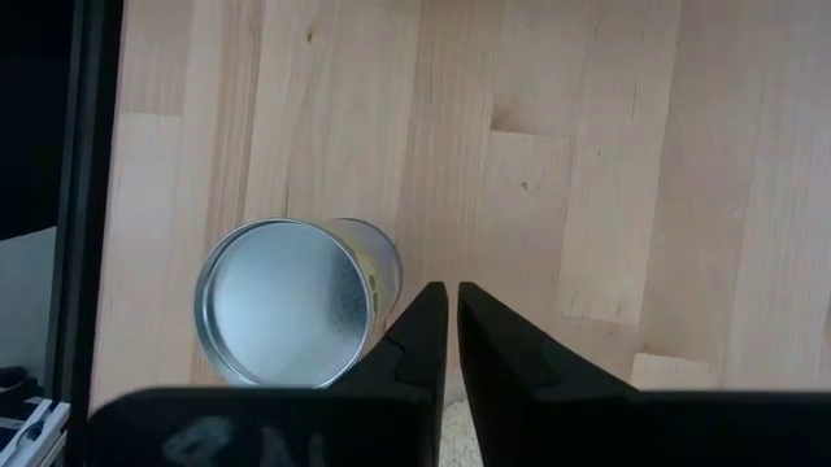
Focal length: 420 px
- the can @ (299, 283) side relative to gripper (left/right): left
- camera range to the can @ (299, 283): 15.3cm
